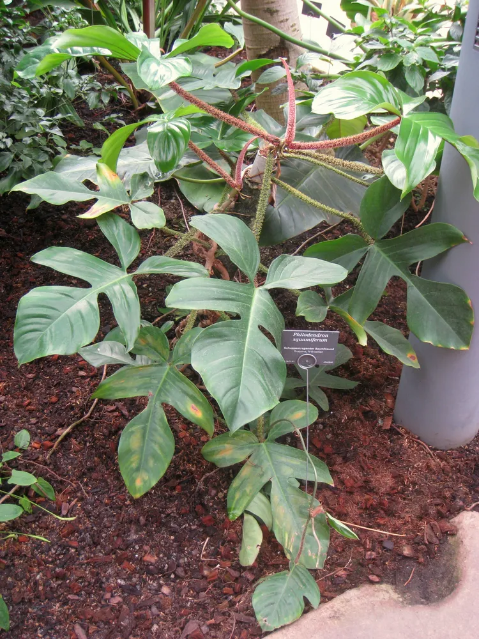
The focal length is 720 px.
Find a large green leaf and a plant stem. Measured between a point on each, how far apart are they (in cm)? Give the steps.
Large green leaf: pixel (242, 338), depth ~ 107.8 cm
Plant stem: pixel (348, 138), depth ~ 118.7 cm
Difference across the image ~ 37.0 cm
Depth difference = 118.7 - 107.8 = 10.9 cm
Total distance = sqrt(difference across the image**2 + depth difference**2) = sqrt(37.0**2 + 10.9**2) = 38.6 cm
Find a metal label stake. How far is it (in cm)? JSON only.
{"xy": [306, 365], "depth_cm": 116.5}
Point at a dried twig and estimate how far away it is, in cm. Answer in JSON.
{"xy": [78, 420], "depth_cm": 141.1}
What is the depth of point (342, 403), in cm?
147.2
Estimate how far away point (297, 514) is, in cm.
117.3
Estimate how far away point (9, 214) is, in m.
1.729
